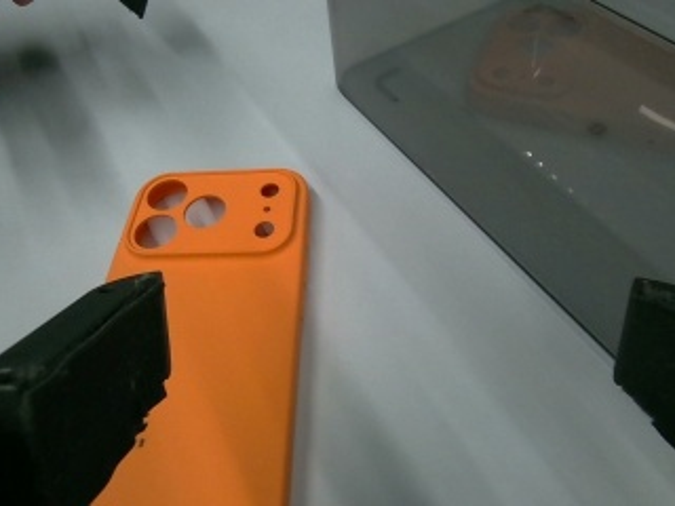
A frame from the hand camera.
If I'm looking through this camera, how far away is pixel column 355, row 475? It's roughly 14.2 centimetres from the lens.
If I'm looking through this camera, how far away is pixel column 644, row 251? It's roughly 17.5 centimetres from the lens.
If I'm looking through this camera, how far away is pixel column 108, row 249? It's roughly 19.8 centimetres from the lens.
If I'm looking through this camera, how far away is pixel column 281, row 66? It's roughly 25.8 centimetres from the lens.
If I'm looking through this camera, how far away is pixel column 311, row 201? It's roughly 20.2 centimetres from the lens.
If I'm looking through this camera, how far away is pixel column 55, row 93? It's roughly 26.4 centimetres from the lens.
